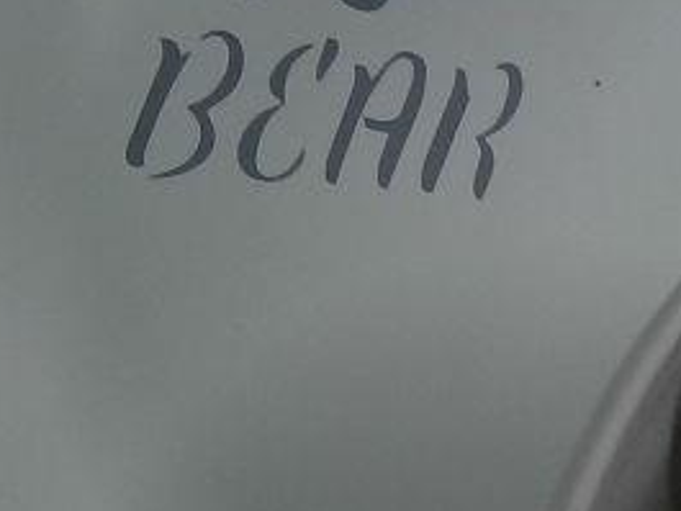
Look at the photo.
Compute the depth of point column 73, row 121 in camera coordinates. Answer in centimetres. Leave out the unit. 24.0
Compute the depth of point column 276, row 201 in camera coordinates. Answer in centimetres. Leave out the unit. 25.0
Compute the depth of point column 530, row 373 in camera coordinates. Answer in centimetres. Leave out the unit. 26.3
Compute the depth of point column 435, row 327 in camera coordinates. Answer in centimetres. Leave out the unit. 25.7
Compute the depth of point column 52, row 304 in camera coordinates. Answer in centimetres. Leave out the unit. 24.0
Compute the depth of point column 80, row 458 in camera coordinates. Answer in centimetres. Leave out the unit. 24.2
